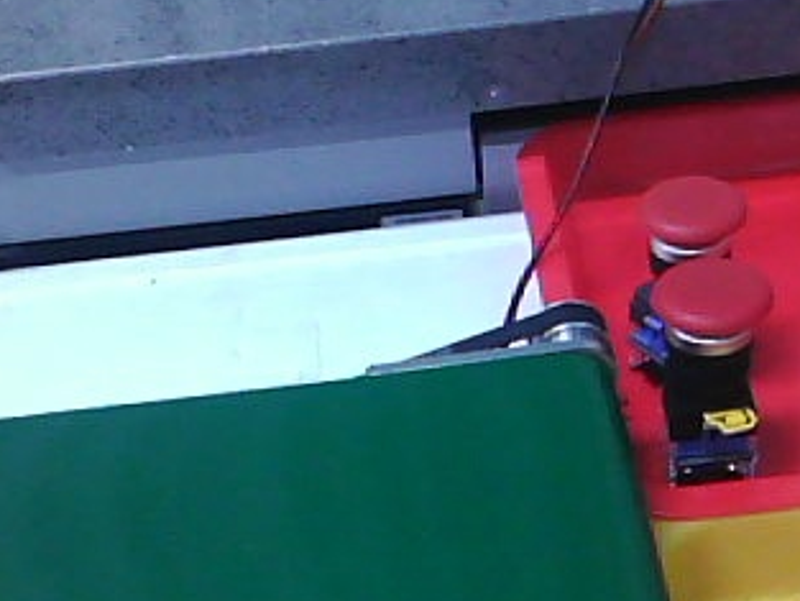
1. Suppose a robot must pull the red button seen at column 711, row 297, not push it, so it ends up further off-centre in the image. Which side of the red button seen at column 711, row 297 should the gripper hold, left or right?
Right.
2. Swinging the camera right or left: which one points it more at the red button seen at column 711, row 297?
Right.
